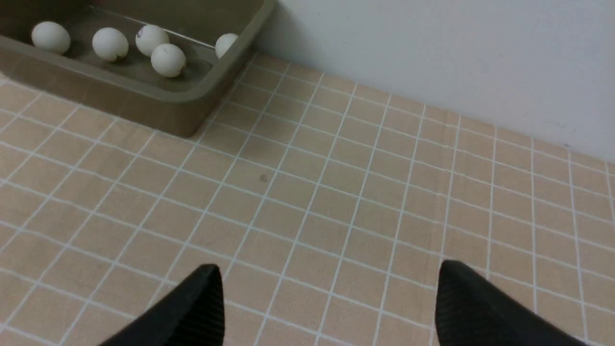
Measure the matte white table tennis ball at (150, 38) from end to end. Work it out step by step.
True size ≈ 3.8 cm
Edge pixels: (138, 48), (162, 29)
Size in the image = √((162 − 138)² + (48 − 29)²) = 31 px
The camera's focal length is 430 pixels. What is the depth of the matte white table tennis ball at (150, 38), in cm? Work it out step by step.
Depth = focal length × true size ÷ size in the image = 430 × 3.8 ÷ 31 = 52.7 cm
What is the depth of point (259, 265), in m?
0.410
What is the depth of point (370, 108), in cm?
56.4
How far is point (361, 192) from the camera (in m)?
0.479
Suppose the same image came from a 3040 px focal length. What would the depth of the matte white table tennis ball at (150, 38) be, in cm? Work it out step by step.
Depth = focal length × true size ÷ size in the image = 3040 × 3.8 ÷ 31 = 372.6 cm
